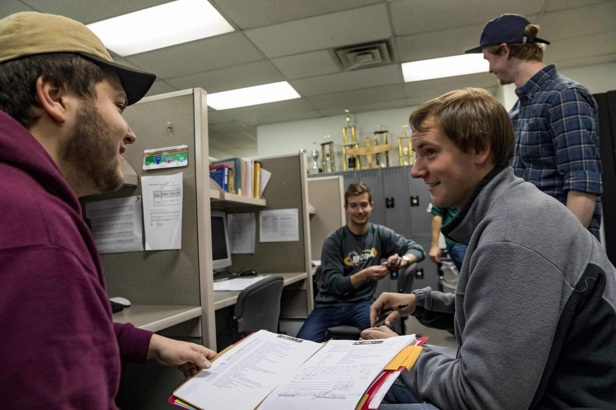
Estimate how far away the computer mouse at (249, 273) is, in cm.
225.4
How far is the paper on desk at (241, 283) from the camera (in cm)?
194.9
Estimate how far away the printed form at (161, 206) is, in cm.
141.6
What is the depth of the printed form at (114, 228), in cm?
148.5
